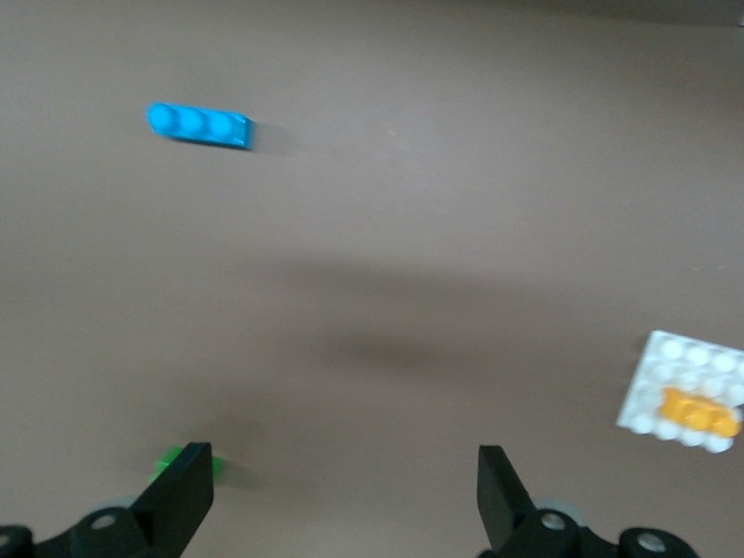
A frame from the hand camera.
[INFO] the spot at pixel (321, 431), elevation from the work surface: 0.0 cm
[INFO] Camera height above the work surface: 52.3 cm
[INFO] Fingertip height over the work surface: 37.5 cm
